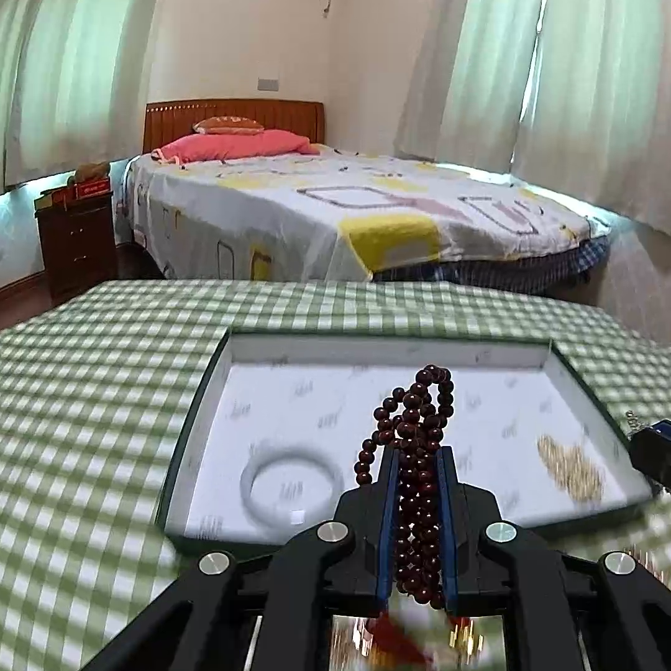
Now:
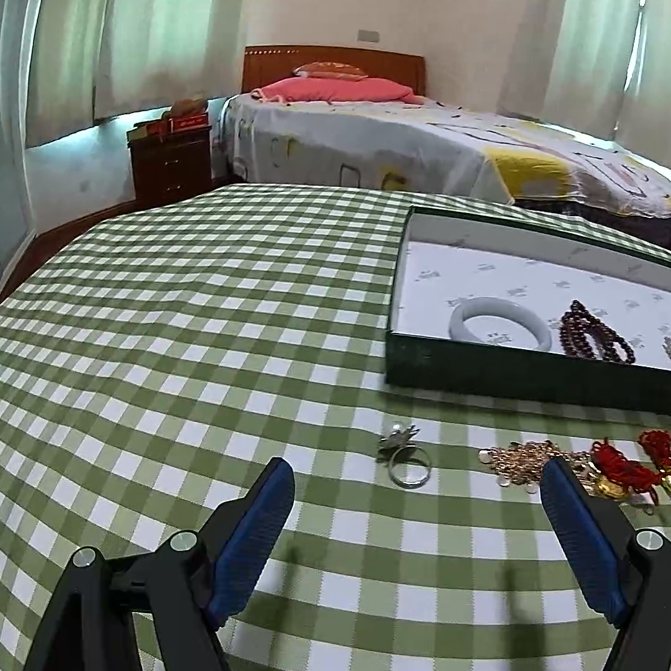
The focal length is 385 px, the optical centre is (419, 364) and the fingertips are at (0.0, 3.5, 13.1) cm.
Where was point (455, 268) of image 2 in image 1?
[269, 398]
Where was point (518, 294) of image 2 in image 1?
[329, 423]
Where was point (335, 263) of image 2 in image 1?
[158, 403]
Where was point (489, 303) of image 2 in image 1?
[284, 450]
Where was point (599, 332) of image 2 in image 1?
[396, 472]
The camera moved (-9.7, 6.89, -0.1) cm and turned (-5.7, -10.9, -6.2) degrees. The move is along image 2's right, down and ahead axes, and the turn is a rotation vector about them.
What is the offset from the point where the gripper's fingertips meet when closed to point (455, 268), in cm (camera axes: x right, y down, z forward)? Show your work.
Same point in image 1: (269, 398)
Lens distortion: too large to triangulate
Estimated depth: about 32.3 cm
Right of the camera: about 3.1 cm
Down from the camera: about -8.3 cm
Offset = (right, down, depth) - fingertips = (3.1, -8.3, 32.3) - (0.0, 3.5, 13.1) = (3.1, -11.8, 19.2) cm
Between the fingers? no
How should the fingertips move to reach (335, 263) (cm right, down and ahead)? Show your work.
Same point in image 1: (158, 403)
Lens distortion: too large to triangulate
Estimated depth: about 30.9 cm
Right of the camera: about -7.0 cm
Down from the camera: about -8.5 cm
Offset = (right, down, depth) - fingertips = (-7.0, -8.5, 30.9) - (0.0, 3.5, 13.1) = (-7.0, -12.0, 17.8) cm
Between the fingers? no
